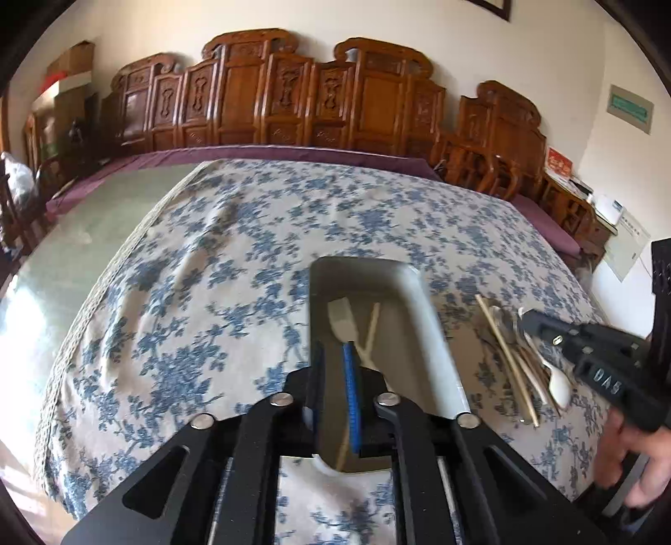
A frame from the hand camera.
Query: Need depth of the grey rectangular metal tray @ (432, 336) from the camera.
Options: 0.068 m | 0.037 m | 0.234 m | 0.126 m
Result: 0.234 m
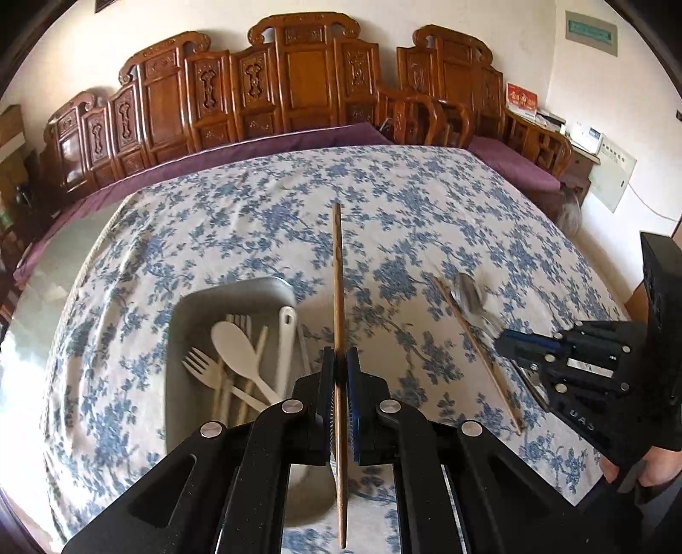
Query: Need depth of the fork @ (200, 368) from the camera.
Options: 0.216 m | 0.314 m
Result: 0.216 m
